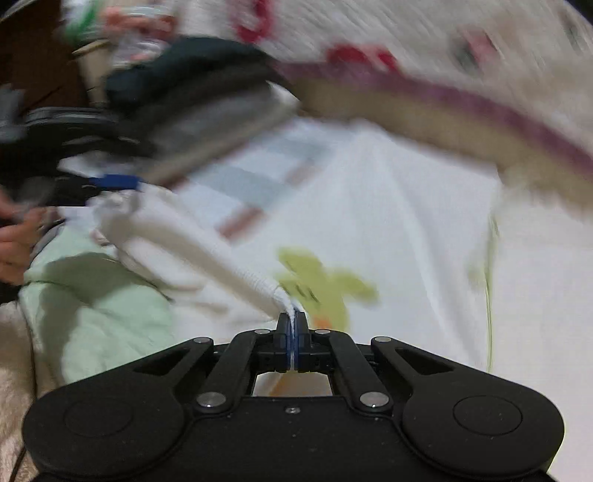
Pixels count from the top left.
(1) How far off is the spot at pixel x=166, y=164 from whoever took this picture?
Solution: Approx. 38.6 centimeters.
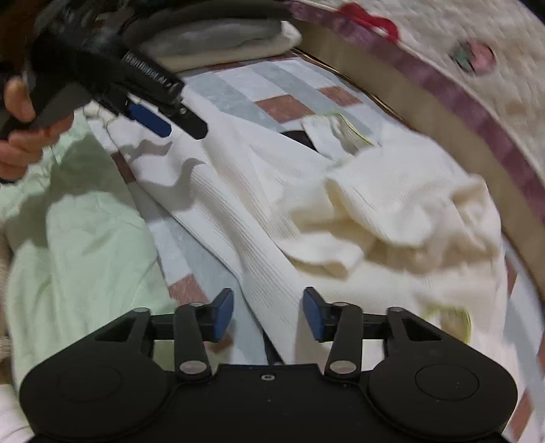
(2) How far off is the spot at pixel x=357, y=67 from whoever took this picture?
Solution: Approx. 42.4 centimeters.
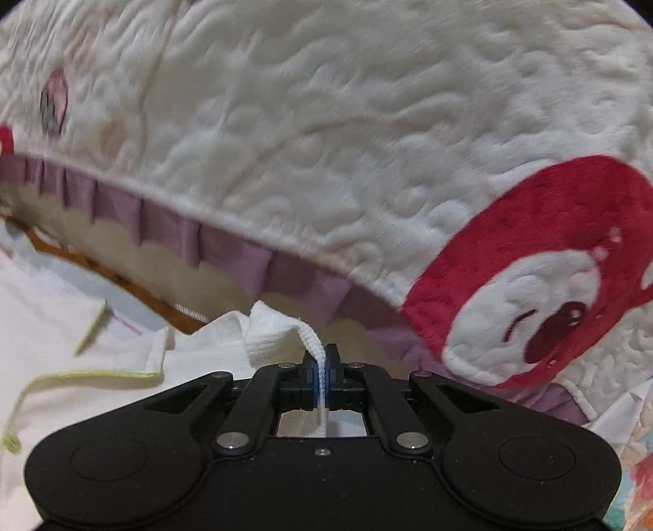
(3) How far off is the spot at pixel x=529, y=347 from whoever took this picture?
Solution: Approx. 15.0 centimeters.
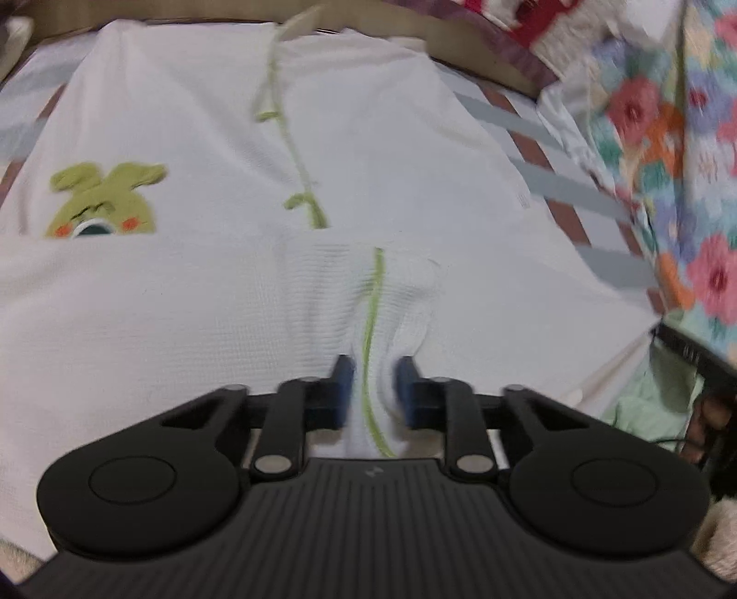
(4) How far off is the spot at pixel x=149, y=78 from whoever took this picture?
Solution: Approx. 26.1 centimeters.
